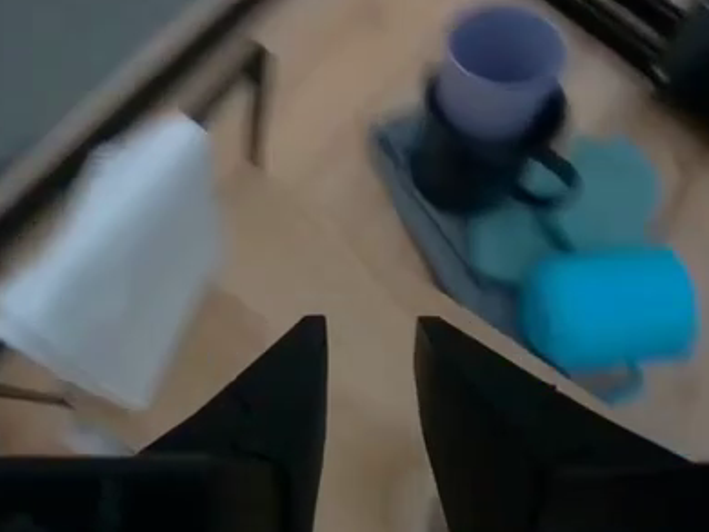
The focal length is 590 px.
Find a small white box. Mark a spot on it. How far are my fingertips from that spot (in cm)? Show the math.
Where the fingertips would meet: at (382, 352), depth ≈ 11.0 cm
Small white box: at (106, 271), depth ≈ 25.0 cm
Forward = object depth − fingertip depth = 25.0 − 11.0 = 14.0 cm
Right of the fingertips ≈ -10.4 cm
Down from the fingertips ≈ -1.0 cm
Distance = √(forward² + right² + down²) = √(14.0² + (-10.4)² + (-1.0)²) = 17.5 cm
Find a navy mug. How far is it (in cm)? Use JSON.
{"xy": [469, 169], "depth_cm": 41.8}
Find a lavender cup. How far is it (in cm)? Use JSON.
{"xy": [500, 64], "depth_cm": 39.9}
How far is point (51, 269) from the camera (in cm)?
23.6
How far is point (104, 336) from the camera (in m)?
0.267
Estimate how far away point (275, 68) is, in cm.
49.8
